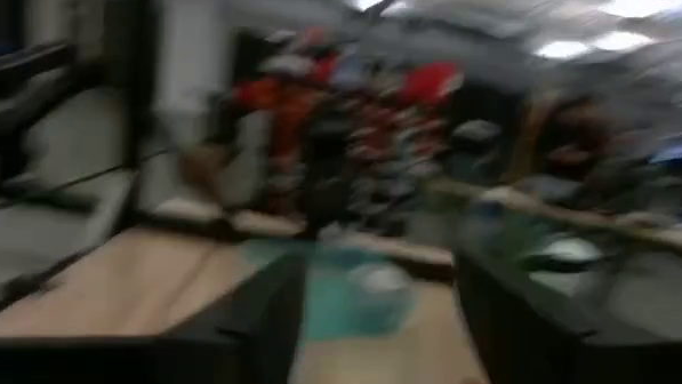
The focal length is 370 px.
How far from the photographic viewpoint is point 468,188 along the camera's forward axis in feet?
7.546

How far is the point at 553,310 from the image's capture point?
6.5cm

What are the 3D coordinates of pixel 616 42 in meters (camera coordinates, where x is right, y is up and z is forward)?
(2.560, 1.386, 3.415)

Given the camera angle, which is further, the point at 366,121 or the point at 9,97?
the point at 366,121

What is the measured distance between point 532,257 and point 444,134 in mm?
1832

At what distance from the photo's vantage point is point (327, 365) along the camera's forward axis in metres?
0.478

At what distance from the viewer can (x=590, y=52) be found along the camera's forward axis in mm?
3493

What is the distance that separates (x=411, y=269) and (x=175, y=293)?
1.524ft

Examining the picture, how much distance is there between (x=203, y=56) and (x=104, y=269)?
423.3 cm

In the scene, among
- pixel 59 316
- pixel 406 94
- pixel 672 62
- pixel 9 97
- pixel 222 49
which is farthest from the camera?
pixel 222 49

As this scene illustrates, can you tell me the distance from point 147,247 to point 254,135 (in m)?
2.129

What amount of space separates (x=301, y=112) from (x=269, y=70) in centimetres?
36.5

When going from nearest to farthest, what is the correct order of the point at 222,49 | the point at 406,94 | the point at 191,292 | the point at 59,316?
the point at 59,316, the point at 191,292, the point at 406,94, the point at 222,49

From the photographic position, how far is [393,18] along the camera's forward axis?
4.000m

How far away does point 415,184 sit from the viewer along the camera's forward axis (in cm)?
238.1

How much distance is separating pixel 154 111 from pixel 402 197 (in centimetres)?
188.2

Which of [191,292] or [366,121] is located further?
[366,121]

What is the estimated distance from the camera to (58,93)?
0.752 m

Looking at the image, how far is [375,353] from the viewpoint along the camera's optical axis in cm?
51.9

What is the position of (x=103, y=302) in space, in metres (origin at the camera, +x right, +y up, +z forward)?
(-0.325, -0.151, 0.502)

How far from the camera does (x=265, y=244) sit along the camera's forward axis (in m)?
0.635

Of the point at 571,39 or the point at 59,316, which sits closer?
the point at 59,316

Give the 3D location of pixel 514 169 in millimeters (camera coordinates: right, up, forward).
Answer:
(1140, 146, 2416)
